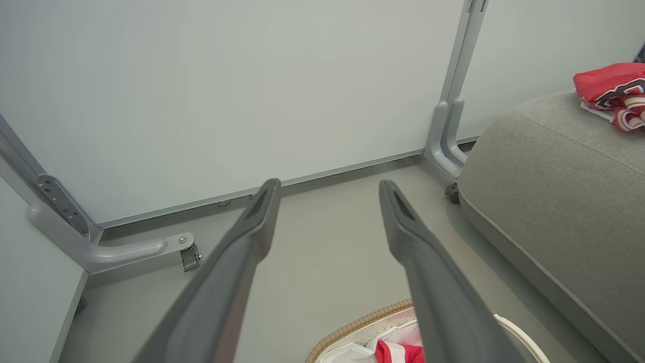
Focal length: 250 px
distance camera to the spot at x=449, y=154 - 77.6 cm
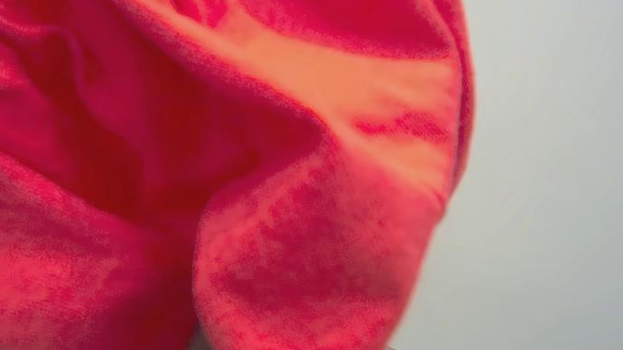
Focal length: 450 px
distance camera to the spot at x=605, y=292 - 58.3 cm
